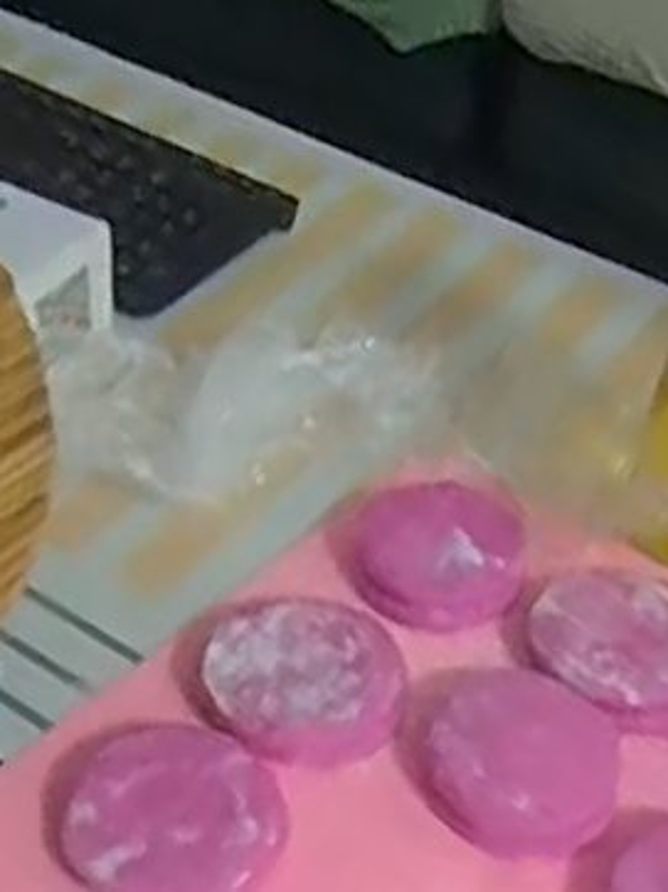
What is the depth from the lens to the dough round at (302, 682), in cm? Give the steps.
Edge pixels: (198, 677), (405, 677)
Actual size across the line of sight ~ 8.2 cm
Size in the image = 405 - 198 = 207 px
Focal length ~ 1540 px
Distance = focal length * actual size / size in the image = 1540 * 8.2 / 207 = 61.0 cm
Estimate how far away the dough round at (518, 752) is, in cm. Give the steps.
Edge pixels: (415, 760), (620, 760)
Actual size across the line of sight ~ 7.8 cm
Size in the image = 620 - 415 = 205 px
Distance = focal length * actual size / size in the image = 1540 * 7.8 / 205 = 58.6 cm
